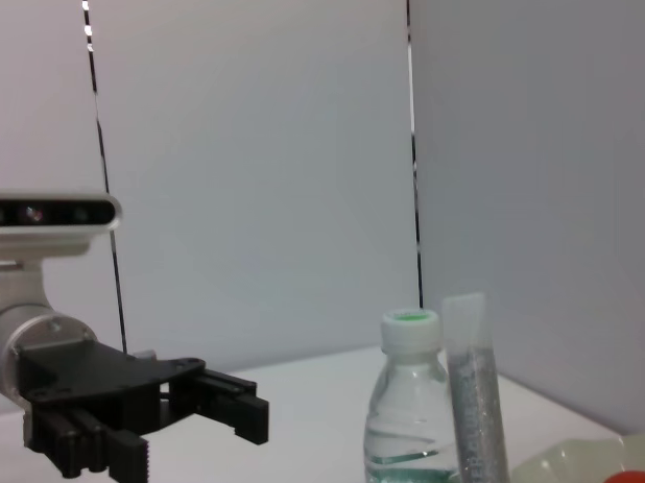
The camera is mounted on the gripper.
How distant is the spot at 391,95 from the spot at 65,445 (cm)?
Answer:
69.4 cm
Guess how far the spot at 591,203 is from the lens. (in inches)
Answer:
23.1 in
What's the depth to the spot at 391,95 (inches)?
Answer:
33.6 in
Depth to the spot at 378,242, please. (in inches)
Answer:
34.5 in
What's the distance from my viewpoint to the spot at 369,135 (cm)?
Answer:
85.2 cm
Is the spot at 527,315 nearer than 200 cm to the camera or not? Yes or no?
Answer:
yes
